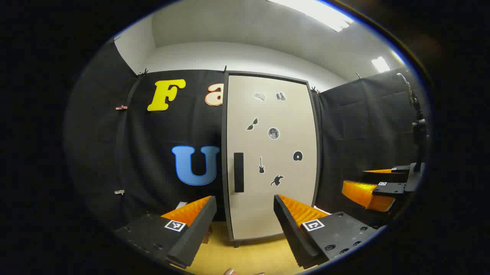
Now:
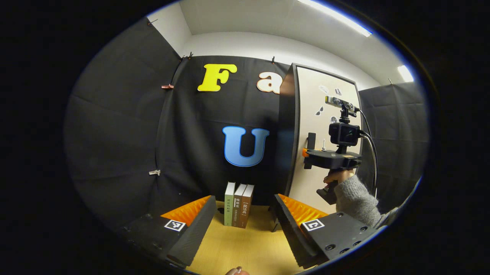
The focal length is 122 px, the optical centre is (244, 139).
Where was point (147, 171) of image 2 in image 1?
[113, 190]
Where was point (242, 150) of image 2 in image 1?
[194, 169]
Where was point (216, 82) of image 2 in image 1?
[164, 100]
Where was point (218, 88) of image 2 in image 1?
[166, 106]
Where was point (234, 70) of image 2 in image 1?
[182, 85]
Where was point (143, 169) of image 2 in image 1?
[109, 189]
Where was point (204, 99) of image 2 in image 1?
[154, 118]
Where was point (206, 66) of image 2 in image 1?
[156, 83]
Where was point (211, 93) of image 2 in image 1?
[160, 112]
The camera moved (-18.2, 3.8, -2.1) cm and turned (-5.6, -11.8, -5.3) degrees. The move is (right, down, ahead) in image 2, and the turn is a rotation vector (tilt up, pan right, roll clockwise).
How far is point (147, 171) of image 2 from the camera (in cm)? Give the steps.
Match in image 1: (113, 190)
Lens distortion: too large to triangulate
Estimated depth ≈ 55.6 cm
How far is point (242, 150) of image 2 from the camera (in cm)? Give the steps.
Match in image 1: (194, 169)
Lens distortion: too large to triangulate
Estimated depth ≈ 85.4 cm
